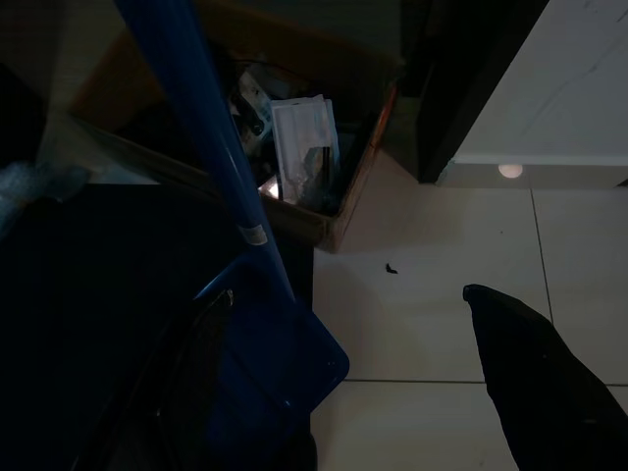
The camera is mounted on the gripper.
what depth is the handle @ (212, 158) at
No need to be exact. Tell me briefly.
156 mm or so.
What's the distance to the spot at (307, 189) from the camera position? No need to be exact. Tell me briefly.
Estimated at 628 mm.
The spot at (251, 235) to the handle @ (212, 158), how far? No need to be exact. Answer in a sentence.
It comes to 88 mm.
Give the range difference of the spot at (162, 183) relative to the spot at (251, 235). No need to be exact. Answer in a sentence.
That's about 499 mm.
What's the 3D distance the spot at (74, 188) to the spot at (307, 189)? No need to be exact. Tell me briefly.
Roughly 453 mm.
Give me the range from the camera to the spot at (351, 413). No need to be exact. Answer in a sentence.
That's 622 mm.
